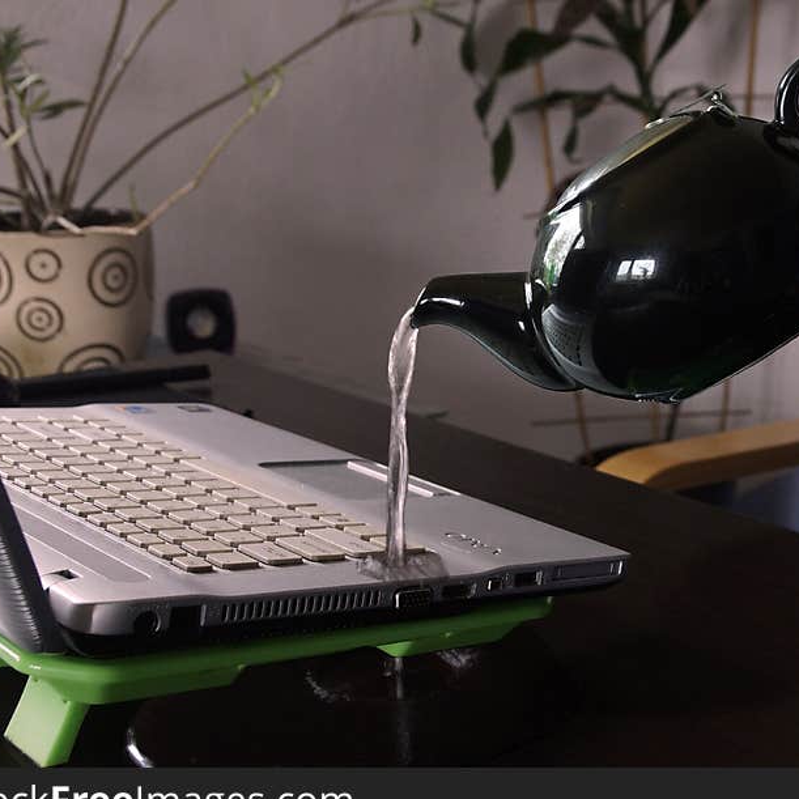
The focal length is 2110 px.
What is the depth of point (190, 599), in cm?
88.9
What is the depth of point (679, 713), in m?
0.99
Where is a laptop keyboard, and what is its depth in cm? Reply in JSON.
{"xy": [169, 498], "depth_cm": 106.9}
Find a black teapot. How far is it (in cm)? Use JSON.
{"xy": [679, 249], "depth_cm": 83.8}
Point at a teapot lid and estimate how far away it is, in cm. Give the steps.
Position in the image: (642, 143)
Edge pixels: (552, 208), (719, 93)
Apparent size = sqrt((719 - 552)^2 + (208 - 93)^2) = 203 px
Actual size ≈ 8.4 cm
Distance = focal length * actual size / apparent size = 2110 * 8.4 / 203 = 87.3 cm
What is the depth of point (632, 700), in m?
1.01
